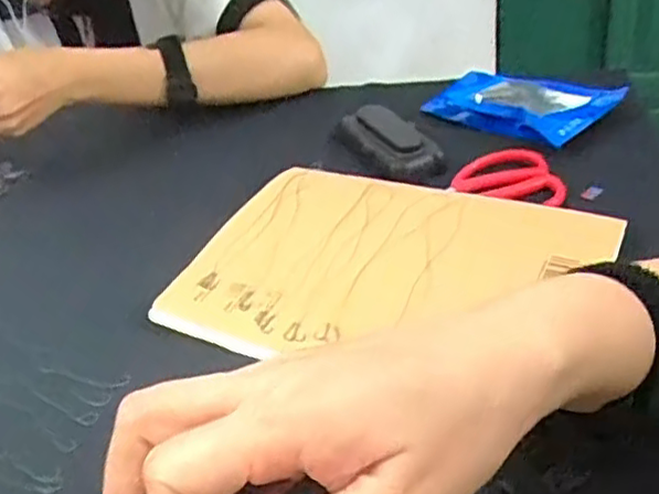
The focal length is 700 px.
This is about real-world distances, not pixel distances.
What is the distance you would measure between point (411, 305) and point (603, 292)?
0.604 ft

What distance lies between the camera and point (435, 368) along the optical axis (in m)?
0.219

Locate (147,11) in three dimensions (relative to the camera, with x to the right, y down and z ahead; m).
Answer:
(-0.206, -0.267, 0.811)

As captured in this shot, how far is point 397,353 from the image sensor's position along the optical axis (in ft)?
0.745

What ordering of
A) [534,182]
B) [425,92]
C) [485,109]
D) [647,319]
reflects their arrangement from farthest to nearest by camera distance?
[425,92] > [485,109] > [534,182] > [647,319]

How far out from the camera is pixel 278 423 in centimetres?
20.6

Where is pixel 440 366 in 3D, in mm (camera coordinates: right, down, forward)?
(35, 38, 221)

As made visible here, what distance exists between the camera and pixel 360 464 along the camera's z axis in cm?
20.2

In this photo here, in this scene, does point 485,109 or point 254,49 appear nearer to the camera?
point 485,109

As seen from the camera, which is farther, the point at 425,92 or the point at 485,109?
the point at 425,92

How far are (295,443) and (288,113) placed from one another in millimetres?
532

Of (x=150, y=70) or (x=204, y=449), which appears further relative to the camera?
(x=150, y=70)

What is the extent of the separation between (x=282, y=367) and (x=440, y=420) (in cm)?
5.2

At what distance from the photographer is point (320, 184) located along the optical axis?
1.786 ft

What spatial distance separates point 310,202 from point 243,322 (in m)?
0.125

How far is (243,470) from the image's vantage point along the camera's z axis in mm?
203

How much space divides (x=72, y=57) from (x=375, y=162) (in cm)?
30.2

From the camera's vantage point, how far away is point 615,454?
286 millimetres

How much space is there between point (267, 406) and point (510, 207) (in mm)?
323

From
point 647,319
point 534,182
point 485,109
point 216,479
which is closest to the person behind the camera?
point 216,479

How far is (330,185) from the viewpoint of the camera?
0.542m

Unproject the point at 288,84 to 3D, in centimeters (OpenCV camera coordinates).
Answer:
(-4.3, -17.1, 74.5)

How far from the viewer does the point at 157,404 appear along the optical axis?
22.7cm
